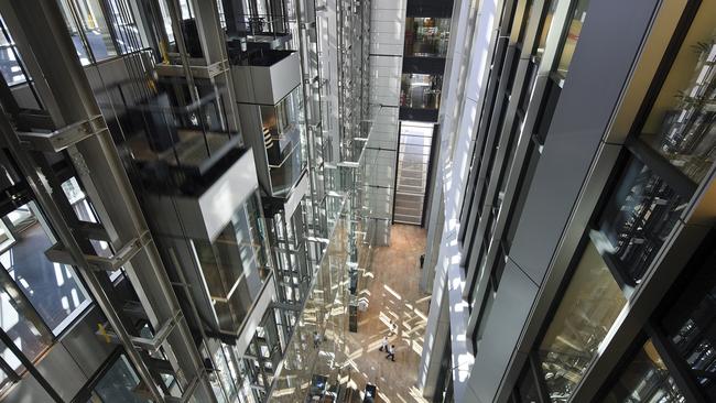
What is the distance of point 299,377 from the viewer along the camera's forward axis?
10.3 meters

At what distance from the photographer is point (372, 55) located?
16.9m

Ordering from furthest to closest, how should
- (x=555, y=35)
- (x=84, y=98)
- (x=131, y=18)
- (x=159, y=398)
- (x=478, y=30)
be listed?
1. (x=478, y=30)
2. (x=555, y=35)
3. (x=159, y=398)
4. (x=131, y=18)
5. (x=84, y=98)

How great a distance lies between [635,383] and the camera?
3277mm

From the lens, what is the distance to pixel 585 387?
12.1ft

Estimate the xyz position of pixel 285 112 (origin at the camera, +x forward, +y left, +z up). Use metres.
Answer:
(6.16, 1.14, 1.40)

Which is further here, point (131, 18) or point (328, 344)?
point (328, 344)

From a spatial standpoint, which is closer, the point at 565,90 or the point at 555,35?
the point at 565,90

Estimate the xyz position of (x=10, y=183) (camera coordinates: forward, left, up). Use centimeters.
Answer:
(278, 248, 13)

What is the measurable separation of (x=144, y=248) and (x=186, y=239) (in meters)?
0.38

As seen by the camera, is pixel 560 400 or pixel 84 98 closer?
pixel 84 98

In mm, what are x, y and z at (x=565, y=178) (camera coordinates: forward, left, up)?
(4031, -2149, 234)

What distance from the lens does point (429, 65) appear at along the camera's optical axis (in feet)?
55.5

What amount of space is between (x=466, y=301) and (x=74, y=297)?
25.7ft

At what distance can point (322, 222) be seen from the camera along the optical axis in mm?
10320

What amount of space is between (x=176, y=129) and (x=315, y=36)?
16.5ft

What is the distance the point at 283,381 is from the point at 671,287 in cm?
804

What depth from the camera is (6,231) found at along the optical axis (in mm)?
2822

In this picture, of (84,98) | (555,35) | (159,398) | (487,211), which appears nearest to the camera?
(84,98)

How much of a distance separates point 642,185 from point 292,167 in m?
5.26

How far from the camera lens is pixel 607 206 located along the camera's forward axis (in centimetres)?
366

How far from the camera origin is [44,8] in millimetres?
2561

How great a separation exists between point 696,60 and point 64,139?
4.58 meters
